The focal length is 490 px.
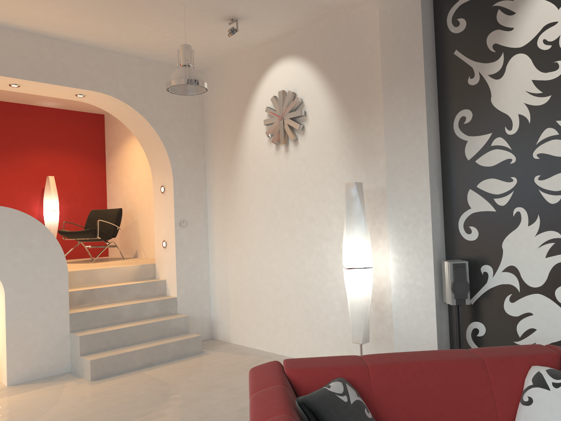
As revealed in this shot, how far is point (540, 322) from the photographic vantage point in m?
3.46

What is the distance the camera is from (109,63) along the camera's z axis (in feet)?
18.1

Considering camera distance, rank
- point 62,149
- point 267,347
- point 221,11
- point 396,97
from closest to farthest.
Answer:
point 396,97
point 221,11
point 267,347
point 62,149

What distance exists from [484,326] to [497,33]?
7.32 ft

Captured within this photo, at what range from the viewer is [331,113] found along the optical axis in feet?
15.9

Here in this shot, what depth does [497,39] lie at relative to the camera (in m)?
3.66

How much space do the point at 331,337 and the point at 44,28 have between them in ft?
13.9

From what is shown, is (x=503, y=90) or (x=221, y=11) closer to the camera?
(x=503, y=90)

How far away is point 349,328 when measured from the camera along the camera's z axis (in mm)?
4692

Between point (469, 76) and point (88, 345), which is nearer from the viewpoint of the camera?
point (469, 76)

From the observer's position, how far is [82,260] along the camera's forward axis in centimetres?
775

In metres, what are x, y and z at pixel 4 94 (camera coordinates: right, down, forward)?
(-4.04, -1.70, 7.11)

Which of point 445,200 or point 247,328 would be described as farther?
point 247,328

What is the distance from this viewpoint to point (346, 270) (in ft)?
13.3

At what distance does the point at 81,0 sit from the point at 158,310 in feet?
11.2

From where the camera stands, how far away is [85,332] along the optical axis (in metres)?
5.07

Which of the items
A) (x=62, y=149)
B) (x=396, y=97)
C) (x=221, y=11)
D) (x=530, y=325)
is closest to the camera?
(x=530, y=325)

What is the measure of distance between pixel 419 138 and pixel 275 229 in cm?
209

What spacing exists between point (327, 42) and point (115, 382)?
3.90 meters

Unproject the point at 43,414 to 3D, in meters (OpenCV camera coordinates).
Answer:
(-1.90, 1.63, 3.89)

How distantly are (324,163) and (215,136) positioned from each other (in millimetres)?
1909

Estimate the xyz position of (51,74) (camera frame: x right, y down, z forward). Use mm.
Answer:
(-2394, -1416, 5073)

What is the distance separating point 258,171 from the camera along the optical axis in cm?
562
